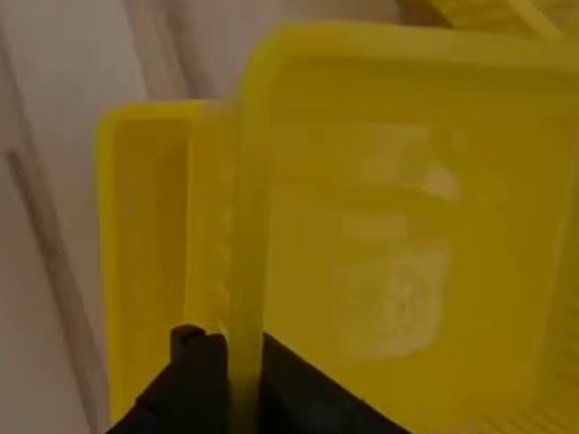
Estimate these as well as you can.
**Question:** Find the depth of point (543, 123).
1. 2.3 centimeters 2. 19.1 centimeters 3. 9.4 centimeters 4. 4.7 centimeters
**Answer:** 2

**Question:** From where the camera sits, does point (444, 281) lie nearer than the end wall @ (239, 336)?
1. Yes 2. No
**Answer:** 2

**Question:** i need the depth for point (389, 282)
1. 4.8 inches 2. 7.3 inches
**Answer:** 2

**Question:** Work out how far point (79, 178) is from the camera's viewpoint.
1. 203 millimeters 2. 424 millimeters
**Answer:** 1

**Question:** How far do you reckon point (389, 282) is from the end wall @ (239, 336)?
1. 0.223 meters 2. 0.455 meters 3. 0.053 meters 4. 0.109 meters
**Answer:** 4

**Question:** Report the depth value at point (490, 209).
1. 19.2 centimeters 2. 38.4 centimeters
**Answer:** 1

